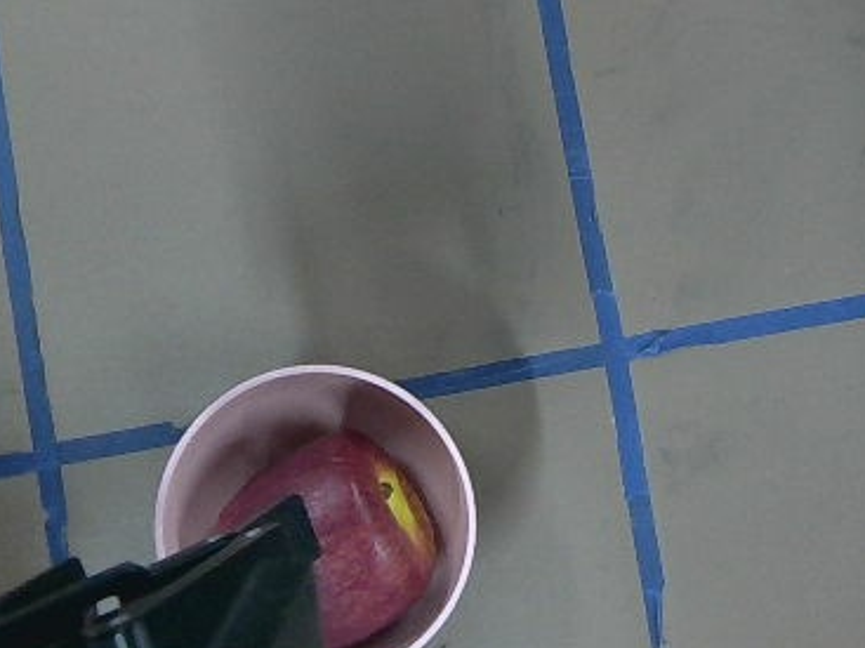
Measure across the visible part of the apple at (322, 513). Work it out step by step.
Real size ≈ 7.5 cm
Opposite edges: (276, 462), (409, 609)
Size in the image = sqrt((409 - 276)^2 + (609 - 462)^2) = 198 px
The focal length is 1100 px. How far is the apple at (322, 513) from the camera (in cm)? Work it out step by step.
Depth = focal length * real size / size in the image = 1100 * 7.5 / 198 = 41.7 cm
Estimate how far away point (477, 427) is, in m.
0.464
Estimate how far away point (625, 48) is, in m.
0.472
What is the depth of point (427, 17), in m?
0.470
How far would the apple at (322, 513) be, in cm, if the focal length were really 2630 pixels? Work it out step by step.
Depth = focal length * real size / size in the image = 2630 * 7.5 / 198 = 99.6 cm
